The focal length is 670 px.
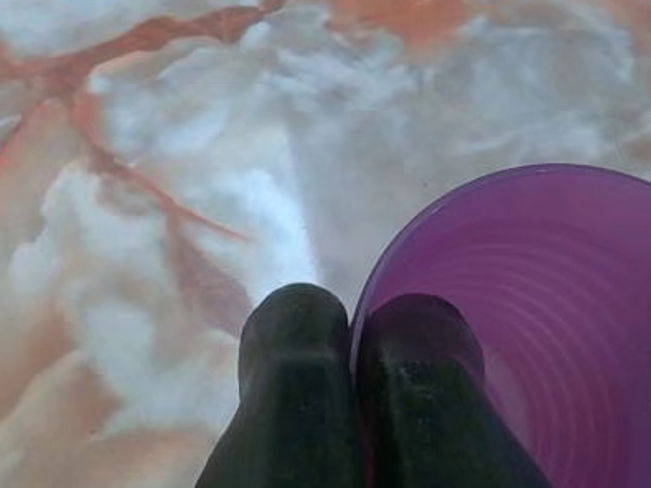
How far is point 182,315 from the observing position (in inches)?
7.33

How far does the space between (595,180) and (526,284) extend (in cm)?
3.0

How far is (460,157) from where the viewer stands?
0.221m

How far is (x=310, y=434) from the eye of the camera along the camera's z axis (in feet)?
0.212

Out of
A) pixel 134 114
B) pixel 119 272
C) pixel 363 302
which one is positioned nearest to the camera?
pixel 363 302

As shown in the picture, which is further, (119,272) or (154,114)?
(154,114)

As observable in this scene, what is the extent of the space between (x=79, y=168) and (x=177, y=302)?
0.055 m

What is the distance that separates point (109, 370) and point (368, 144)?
0.106m

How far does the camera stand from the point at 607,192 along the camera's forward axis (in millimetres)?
113

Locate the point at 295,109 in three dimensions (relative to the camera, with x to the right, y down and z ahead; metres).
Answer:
(-0.010, -0.044, 0.224)

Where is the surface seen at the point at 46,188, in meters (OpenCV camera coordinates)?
(-0.084, -0.017, 0.202)

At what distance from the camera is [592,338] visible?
133 mm

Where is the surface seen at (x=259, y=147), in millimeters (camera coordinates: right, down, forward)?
(-21, -30, 216)

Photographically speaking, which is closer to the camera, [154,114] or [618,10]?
[154,114]

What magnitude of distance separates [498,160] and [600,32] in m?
0.075

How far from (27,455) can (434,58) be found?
18.0cm

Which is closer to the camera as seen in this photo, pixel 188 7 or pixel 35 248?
pixel 35 248

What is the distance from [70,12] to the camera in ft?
0.774

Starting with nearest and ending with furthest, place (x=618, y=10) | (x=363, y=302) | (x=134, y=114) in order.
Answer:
1. (x=363, y=302)
2. (x=134, y=114)
3. (x=618, y=10)

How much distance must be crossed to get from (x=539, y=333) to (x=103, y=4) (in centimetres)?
18.8

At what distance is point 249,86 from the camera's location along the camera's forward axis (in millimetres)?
227

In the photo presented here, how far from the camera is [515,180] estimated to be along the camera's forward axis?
0.110 m

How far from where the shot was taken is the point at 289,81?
0.230 meters
